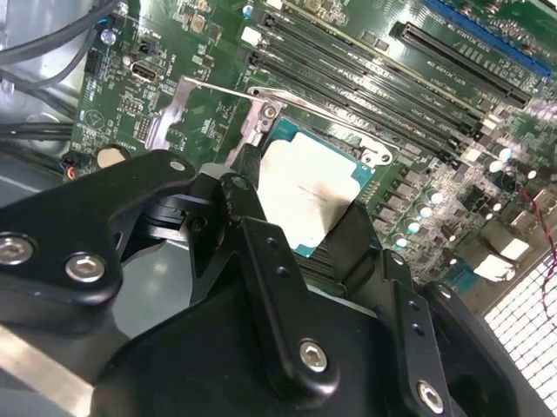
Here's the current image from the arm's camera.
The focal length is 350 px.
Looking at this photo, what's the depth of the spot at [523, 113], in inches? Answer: approx. 8.5 in
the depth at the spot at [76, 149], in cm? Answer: approx. 22.7 cm
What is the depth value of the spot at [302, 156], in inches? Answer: approx. 5.4 in
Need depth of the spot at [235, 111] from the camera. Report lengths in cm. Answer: approx. 21.5 cm
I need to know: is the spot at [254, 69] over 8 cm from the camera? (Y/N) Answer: Y
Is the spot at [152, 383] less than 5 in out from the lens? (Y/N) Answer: Y
